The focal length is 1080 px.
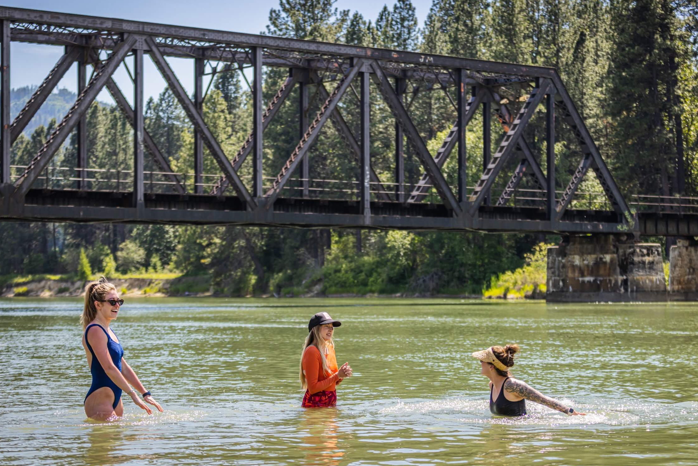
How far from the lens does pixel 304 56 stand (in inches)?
1999

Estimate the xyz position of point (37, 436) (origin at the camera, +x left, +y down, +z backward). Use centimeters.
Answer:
(340, 222, -1183)

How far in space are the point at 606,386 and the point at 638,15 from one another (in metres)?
66.8

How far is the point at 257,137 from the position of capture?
44.9m

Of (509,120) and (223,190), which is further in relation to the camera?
(509,120)

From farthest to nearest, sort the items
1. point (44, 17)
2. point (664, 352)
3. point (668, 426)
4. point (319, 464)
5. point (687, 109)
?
point (687, 109) > point (44, 17) > point (664, 352) > point (668, 426) > point (319, 464)

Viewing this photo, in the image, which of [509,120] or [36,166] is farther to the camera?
[509,120]

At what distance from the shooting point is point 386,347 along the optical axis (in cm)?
2667

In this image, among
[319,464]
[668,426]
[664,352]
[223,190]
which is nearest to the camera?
[319,464]

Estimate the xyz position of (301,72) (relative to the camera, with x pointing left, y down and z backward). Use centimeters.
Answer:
(221, -752, -5069)

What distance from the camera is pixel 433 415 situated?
1335 centimetres

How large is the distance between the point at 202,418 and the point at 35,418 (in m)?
2.04

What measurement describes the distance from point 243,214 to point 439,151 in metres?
13.0

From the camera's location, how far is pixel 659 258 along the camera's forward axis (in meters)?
58.6

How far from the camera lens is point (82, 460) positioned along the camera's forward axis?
10.1 meters

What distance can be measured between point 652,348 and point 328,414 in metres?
14.0

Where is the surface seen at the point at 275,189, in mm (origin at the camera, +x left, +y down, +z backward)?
(2990, -1772, -43824)

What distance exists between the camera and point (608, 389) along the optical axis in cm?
1635

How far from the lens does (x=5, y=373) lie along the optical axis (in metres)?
20.0

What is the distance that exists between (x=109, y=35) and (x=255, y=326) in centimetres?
1328

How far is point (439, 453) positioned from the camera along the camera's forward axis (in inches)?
413

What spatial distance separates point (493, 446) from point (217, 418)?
3.92 metres

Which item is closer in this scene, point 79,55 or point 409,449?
point 409,449
